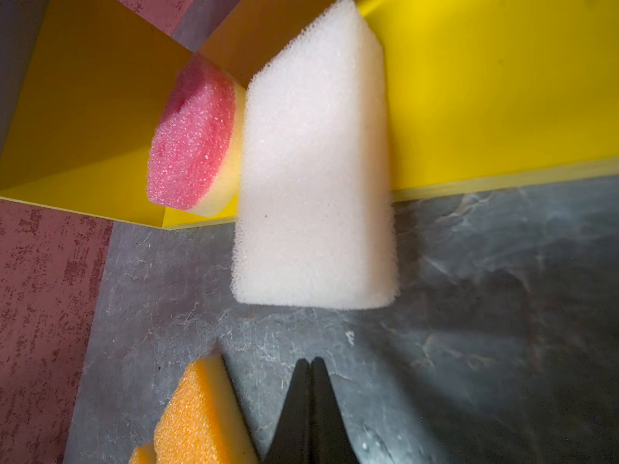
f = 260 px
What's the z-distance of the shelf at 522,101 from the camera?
8.0 cm.

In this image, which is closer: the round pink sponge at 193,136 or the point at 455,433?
The point at 455,433.

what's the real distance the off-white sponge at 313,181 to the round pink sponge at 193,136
9.8 cm.

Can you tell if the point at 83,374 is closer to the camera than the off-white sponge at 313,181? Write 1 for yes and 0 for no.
0

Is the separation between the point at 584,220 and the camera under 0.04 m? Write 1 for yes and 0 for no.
0

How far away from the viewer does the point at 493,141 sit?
8.3 cm.

